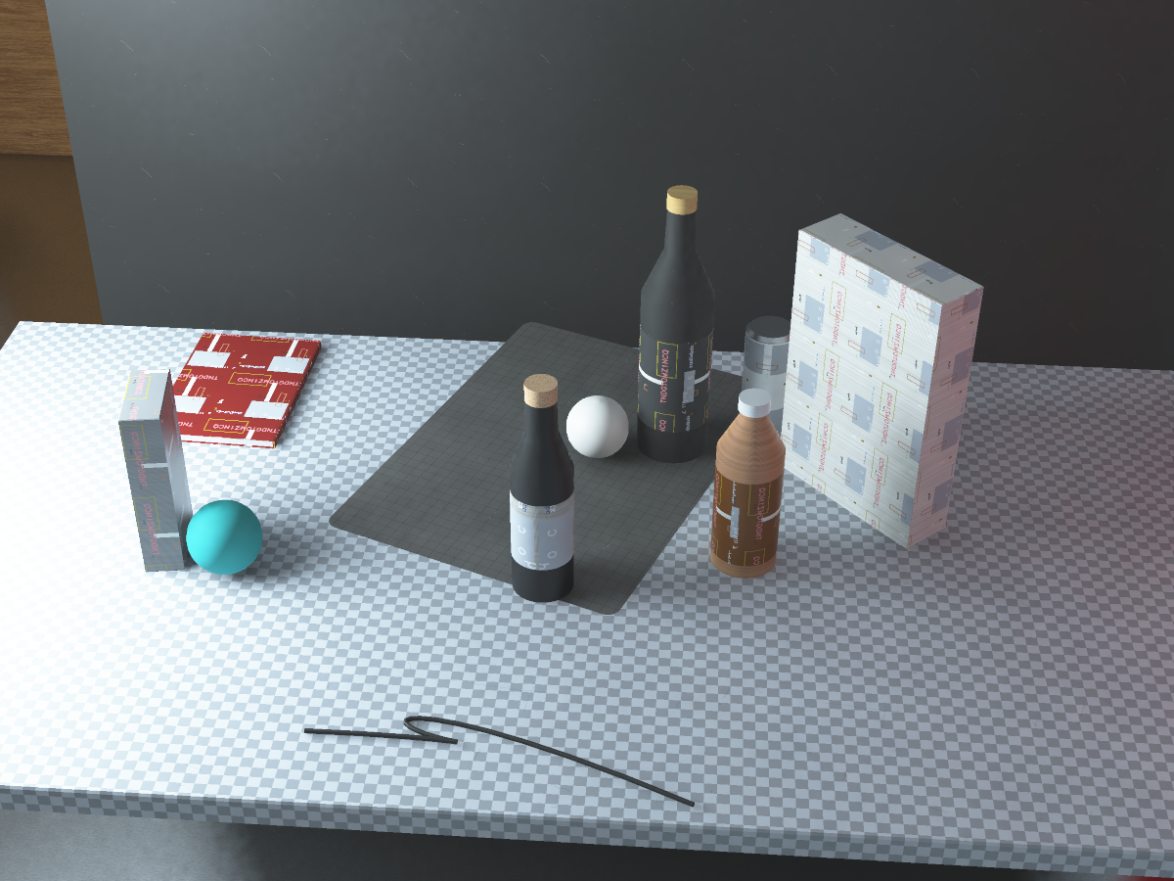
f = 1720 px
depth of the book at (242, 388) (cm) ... 192
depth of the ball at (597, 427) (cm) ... 179
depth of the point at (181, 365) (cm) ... 198
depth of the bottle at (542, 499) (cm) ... 157
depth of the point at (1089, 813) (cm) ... 142
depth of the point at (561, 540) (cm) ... 160
